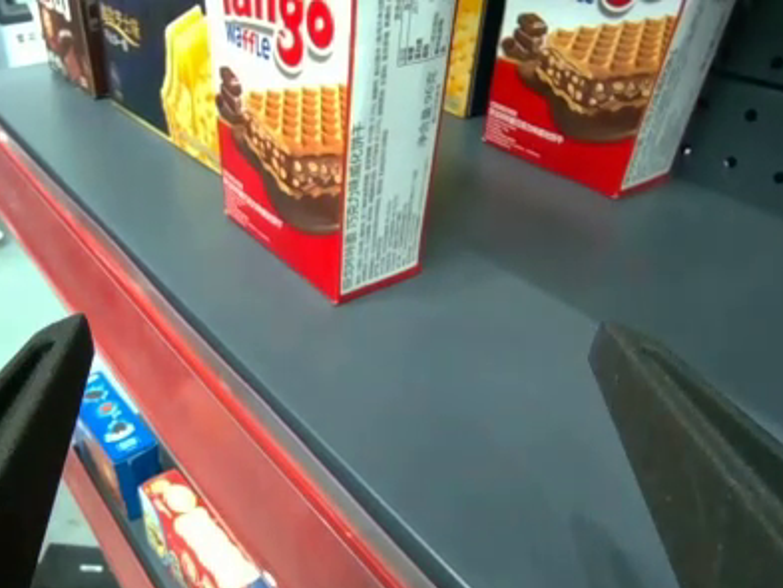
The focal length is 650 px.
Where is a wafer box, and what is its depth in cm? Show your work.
Location: (602, 66)
Edge pixels: (495, 72), (694, 102)
Apparent span = √((694 - 495)² + (102 - 72)²) = 201 px
Real span ≈ 11.1 cm
Depth = focal length · real span / apparent span = 650 · 11.1 / 201 = 35.9 cm
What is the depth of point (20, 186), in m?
0.387
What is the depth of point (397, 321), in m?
0.266
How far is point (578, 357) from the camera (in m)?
0.248
